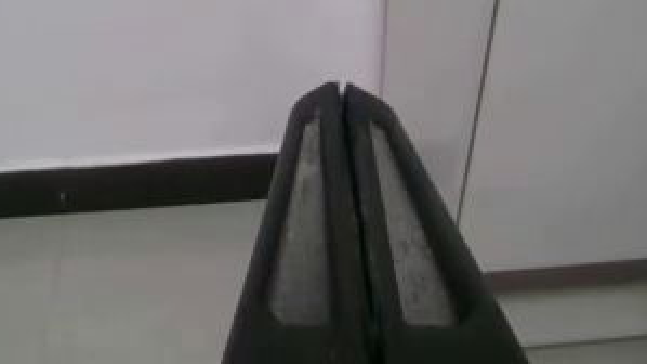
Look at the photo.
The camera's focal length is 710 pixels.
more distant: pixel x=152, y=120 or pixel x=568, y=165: pixel x=152, y=120
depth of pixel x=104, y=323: 838 mm
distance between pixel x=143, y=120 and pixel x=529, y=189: 479 mm
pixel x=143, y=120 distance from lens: 884 mm
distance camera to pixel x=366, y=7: 836 mm
